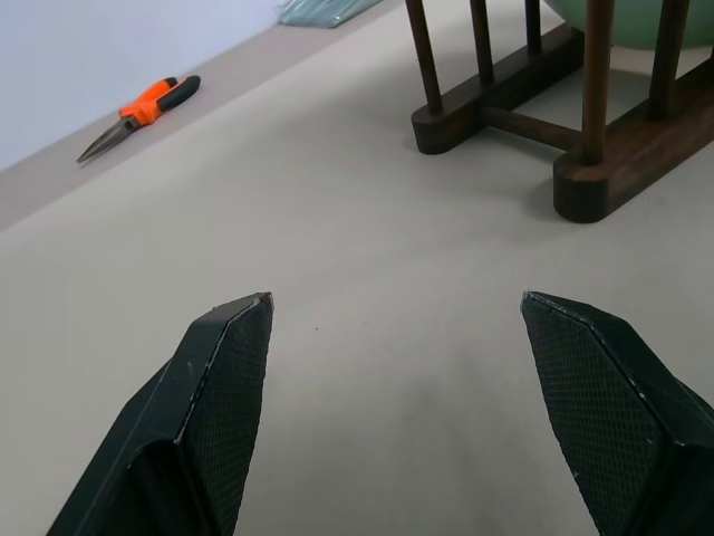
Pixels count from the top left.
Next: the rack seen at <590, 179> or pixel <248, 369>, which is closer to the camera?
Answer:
pixel <248, 369>
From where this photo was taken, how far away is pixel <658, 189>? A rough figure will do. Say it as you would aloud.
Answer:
seven inches
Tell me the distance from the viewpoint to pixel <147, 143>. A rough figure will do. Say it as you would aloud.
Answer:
sixteen inches
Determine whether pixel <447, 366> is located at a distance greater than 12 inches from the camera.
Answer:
no
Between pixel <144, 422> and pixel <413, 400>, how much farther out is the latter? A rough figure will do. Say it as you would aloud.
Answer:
three inches
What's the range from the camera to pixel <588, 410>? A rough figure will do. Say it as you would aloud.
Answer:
three inches
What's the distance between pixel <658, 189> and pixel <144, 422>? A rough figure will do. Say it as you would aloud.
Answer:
seven inches
